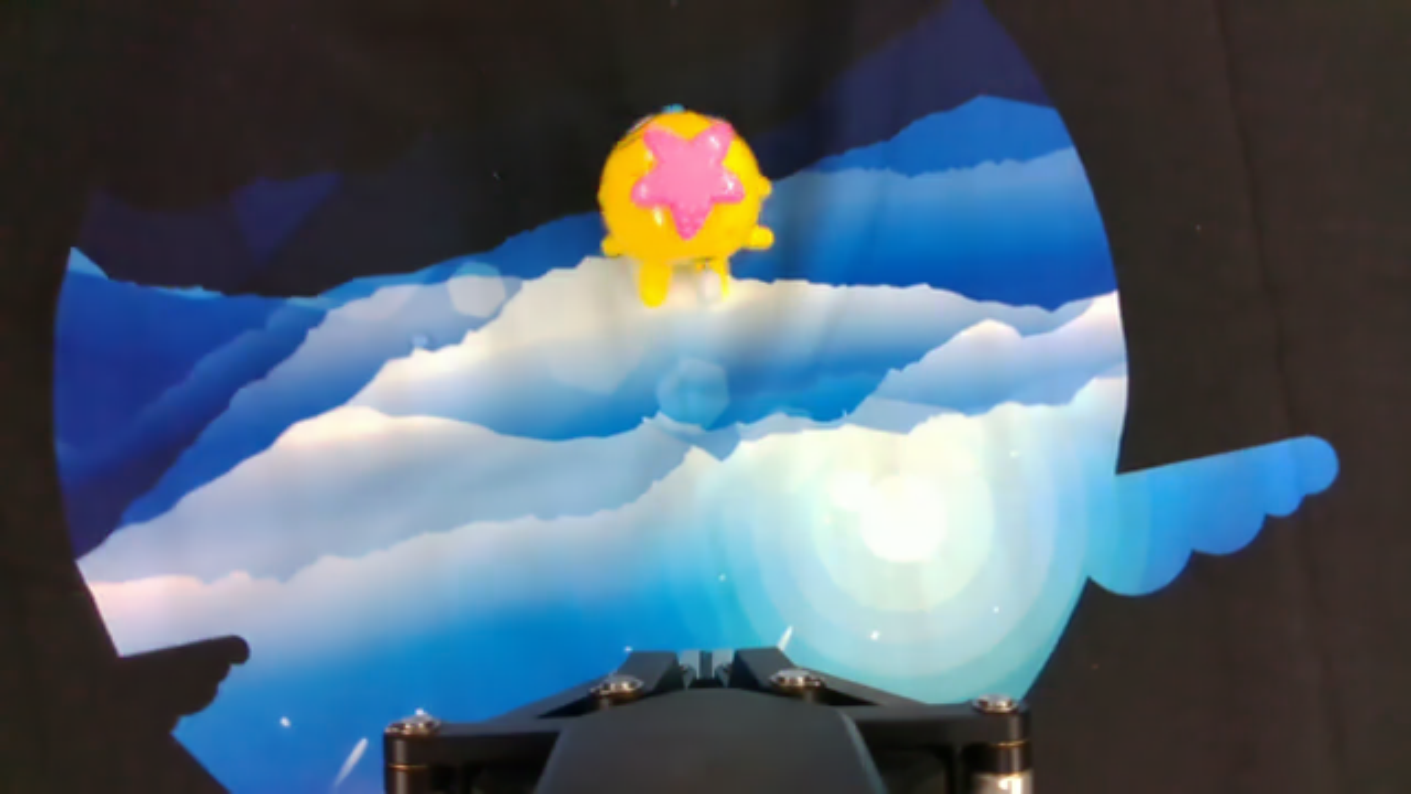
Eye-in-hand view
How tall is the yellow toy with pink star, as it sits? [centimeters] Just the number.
5.5
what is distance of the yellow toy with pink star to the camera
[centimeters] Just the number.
28.6
